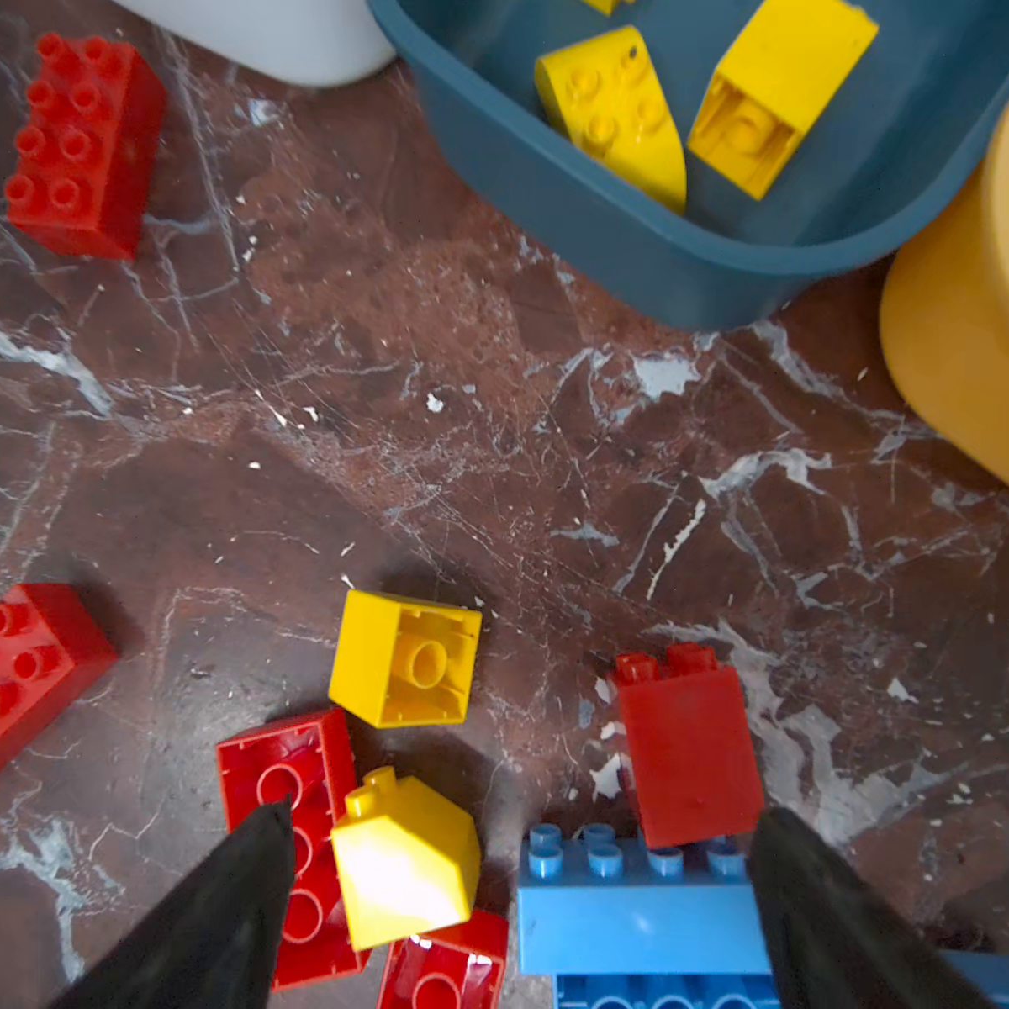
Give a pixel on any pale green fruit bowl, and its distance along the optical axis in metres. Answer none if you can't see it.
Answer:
none
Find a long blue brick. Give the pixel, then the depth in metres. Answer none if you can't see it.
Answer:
637,909, 0.146 metres
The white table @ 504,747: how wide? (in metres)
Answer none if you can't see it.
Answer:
none
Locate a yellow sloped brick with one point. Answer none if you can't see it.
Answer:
406,860
